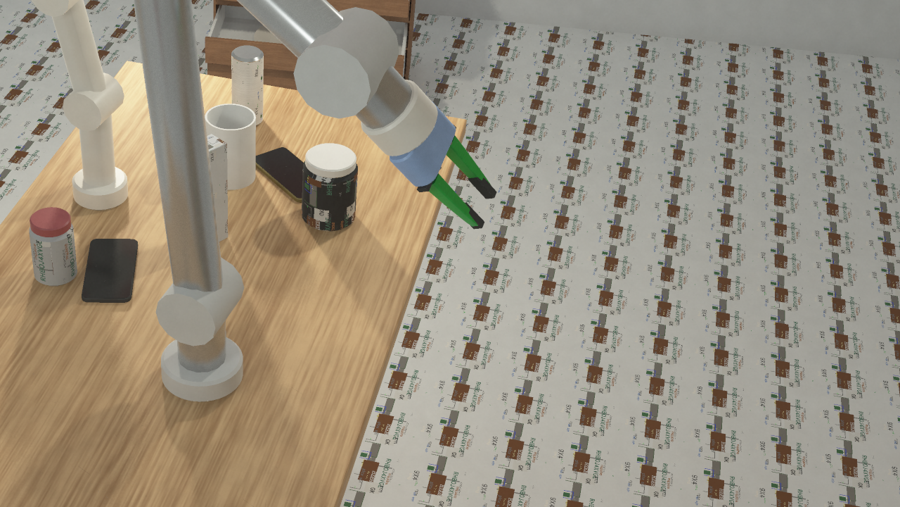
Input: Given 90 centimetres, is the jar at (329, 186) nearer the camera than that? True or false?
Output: false
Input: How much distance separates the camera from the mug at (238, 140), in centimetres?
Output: 218
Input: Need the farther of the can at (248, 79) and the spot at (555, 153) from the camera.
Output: spot at (555, 153)
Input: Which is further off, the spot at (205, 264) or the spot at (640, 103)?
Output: spot at (640, 103)
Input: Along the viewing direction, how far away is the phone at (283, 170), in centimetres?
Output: 228
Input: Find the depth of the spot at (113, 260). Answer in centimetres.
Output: 205
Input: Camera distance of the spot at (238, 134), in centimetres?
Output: 218
